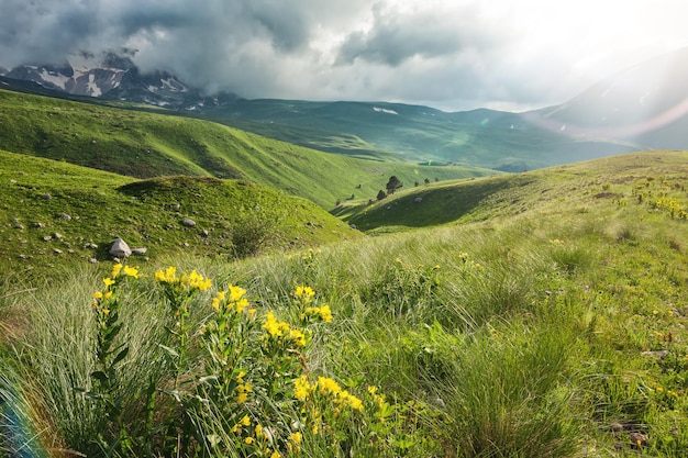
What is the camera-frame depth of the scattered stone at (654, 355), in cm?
405.5
